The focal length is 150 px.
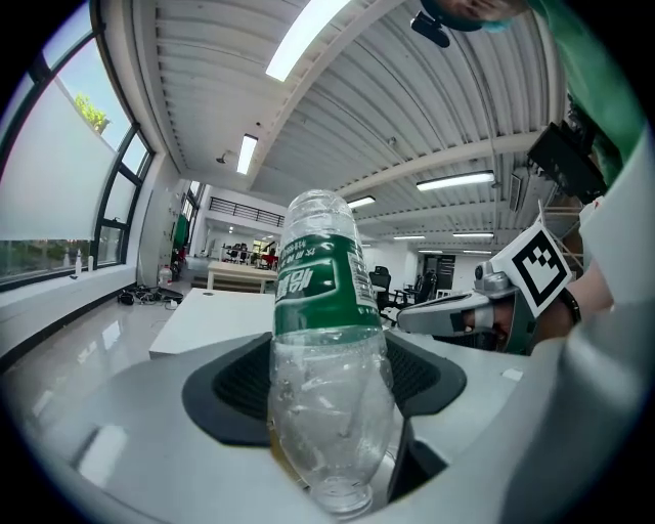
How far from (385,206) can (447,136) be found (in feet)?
8.48

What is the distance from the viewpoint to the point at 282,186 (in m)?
3.71

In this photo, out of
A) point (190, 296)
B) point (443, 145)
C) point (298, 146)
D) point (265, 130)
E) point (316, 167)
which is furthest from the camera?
point (316, 167)

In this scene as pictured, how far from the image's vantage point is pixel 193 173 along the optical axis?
9.233 ft

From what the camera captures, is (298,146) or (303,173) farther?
(303,173)

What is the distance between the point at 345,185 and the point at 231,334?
11.572 feet

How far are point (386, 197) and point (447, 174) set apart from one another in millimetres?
1498

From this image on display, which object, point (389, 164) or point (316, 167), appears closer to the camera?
point (389, 164)

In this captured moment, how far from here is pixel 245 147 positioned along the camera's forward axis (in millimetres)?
1773

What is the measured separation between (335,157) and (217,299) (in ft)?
8.79

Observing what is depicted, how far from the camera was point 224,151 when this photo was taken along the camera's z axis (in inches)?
89.95

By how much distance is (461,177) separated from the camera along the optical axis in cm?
155.9

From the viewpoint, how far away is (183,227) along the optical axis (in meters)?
2.99

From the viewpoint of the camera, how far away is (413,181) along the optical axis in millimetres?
2530

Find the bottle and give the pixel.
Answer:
[325,338]

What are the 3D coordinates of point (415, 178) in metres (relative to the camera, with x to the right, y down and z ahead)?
(1.651, -1.514, 2.440)

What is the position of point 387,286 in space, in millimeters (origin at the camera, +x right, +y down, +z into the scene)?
(1084, 467, 2602)

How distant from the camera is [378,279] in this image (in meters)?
2.79
